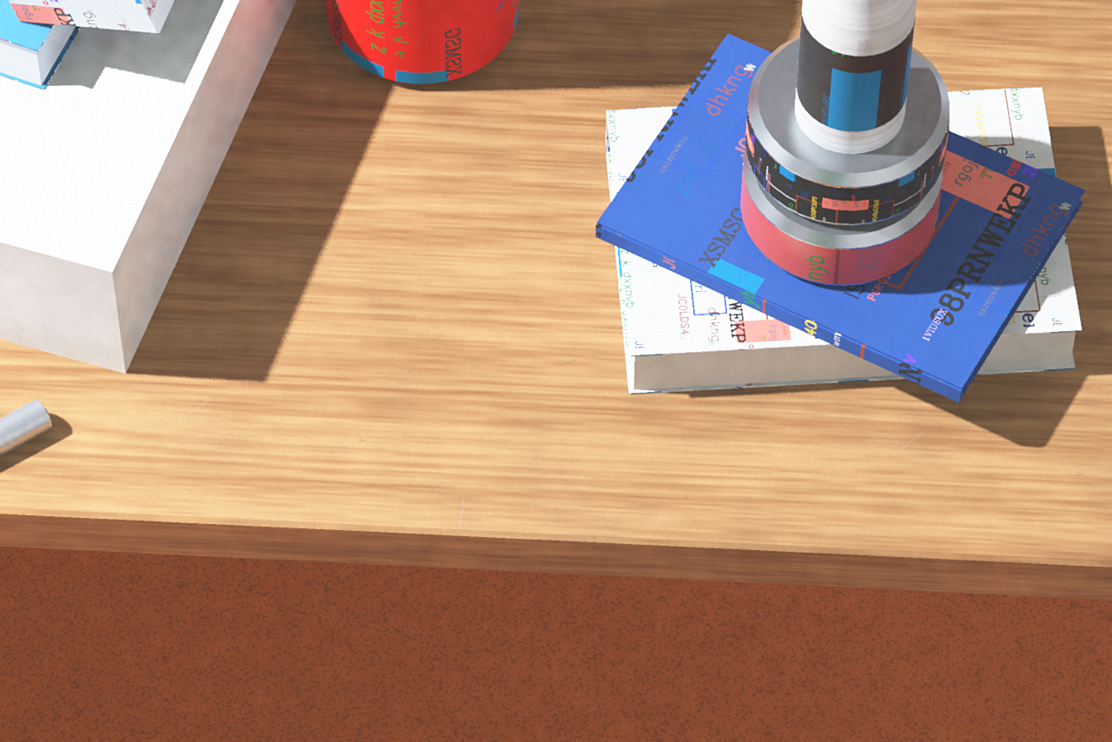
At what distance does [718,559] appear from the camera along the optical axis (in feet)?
6.34

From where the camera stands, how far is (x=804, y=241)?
1926mm

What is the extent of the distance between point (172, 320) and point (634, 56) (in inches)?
9.83

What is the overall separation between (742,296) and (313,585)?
741 millimetres

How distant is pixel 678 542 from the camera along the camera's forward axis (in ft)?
6.31

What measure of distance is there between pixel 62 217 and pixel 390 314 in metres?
0.15

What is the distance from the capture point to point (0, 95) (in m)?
2.05

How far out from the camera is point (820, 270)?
193.8cm

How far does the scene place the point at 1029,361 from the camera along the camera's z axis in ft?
6.46

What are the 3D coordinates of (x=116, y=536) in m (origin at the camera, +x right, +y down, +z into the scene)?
(-0.186, 0.070, 1.943)

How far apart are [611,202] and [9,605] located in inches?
30.31

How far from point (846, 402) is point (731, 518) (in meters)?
0.08

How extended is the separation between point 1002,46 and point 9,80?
0.45 meters

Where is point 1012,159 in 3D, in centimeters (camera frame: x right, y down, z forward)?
(19.8, -9.2, 198.9)

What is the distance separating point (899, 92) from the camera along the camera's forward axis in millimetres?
1883

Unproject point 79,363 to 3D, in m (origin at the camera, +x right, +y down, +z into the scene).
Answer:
(-0.206, -0.003, 1.974)

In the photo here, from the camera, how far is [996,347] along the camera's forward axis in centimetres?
195.9

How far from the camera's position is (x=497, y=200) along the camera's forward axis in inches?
79.70
